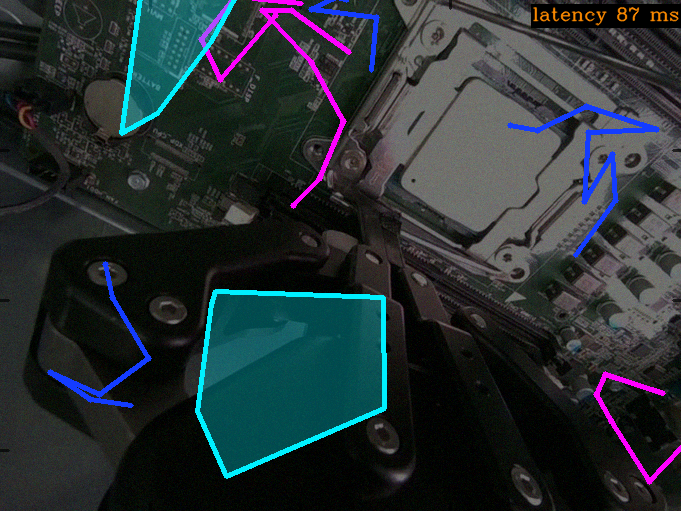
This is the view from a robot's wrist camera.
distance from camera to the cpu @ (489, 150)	0.139 meters.
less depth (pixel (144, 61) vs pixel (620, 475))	Pixel (620, 475).
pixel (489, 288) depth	0.175 meters.
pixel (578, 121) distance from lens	0.134 meters.
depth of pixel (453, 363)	0.087 meters.
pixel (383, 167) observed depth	0.144 meters.
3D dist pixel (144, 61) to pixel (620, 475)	0.169 meters.
